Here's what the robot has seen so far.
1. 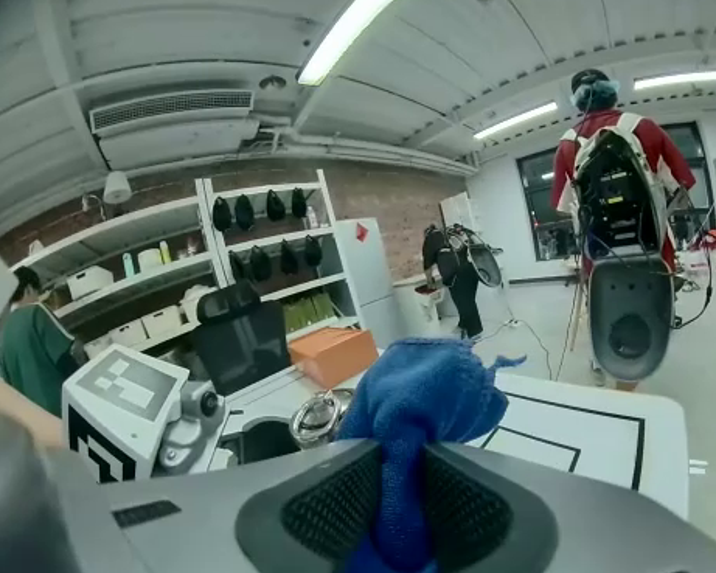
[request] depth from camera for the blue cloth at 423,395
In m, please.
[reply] 0.09 m
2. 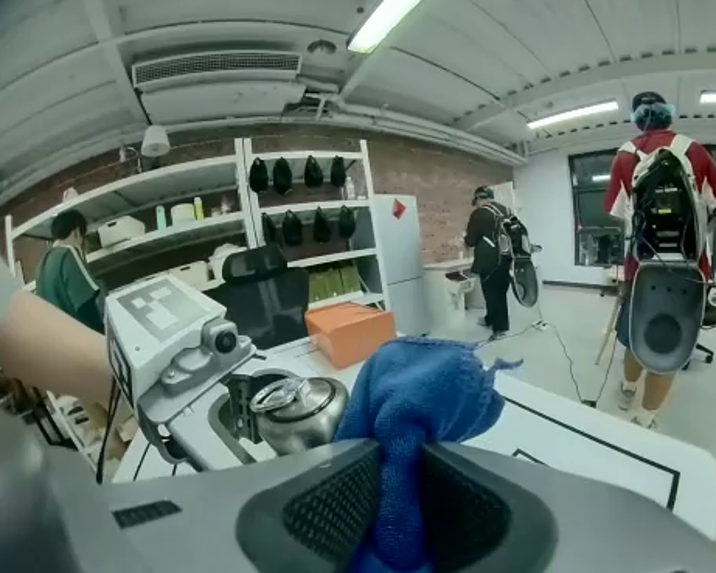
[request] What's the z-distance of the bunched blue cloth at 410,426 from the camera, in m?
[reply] 0.09 m
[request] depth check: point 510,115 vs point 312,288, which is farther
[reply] Point 510,115
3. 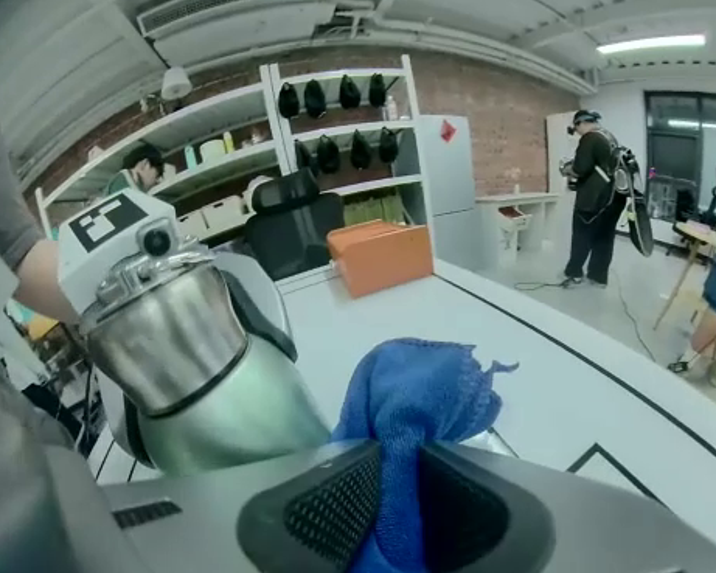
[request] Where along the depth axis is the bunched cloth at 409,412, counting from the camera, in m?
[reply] 0.09 m
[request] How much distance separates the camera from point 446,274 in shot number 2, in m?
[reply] 2.74 m
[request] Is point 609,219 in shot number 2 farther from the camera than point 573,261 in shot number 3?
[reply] Yes
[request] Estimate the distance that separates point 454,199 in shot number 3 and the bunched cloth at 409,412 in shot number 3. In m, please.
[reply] 2.30 m
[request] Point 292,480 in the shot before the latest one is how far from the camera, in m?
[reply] 0.06 m
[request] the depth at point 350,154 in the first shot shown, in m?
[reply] 3.09 m
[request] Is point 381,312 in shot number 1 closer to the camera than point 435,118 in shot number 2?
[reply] Yes
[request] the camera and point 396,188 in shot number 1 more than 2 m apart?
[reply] Yes
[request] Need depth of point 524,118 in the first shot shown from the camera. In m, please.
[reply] 2.49 m
